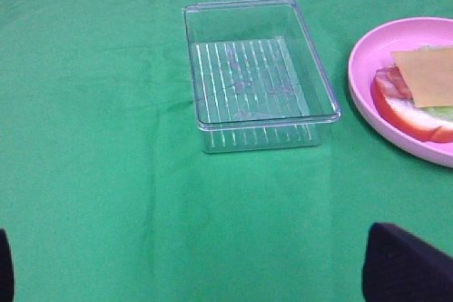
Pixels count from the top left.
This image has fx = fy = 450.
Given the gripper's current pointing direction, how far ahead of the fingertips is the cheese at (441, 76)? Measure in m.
Estimated 0.356 m.
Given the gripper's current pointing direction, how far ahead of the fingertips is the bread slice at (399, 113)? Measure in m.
Estimated 0.321 m.
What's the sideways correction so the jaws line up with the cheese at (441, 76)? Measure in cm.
Best guess: 26.9 cm right.
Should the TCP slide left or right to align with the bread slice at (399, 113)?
I'm going with right.
